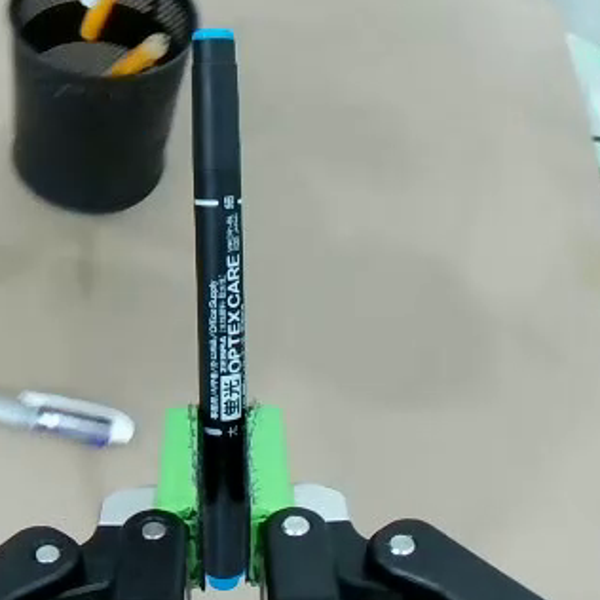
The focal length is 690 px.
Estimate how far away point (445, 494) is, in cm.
30.0
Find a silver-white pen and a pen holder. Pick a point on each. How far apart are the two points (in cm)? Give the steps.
Silver-white pen: at (99, 426), depth ~ 28.3 cm
Pen holder: at (92, 131), depth ~ 28.9 cm
Difference across the image ~ 12.5 cm
Depth difference = 28.9 - 28.3 = 0.6 cm
Straight-line distance = sqrt(difference across the image**2 + depth difference**2) = sqrt(12.5**2 + 0.6**2) = 12.5 cm
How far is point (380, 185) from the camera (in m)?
0.385
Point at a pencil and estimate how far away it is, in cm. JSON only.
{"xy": [154, 46], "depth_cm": 28.5}
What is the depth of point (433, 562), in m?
0.091
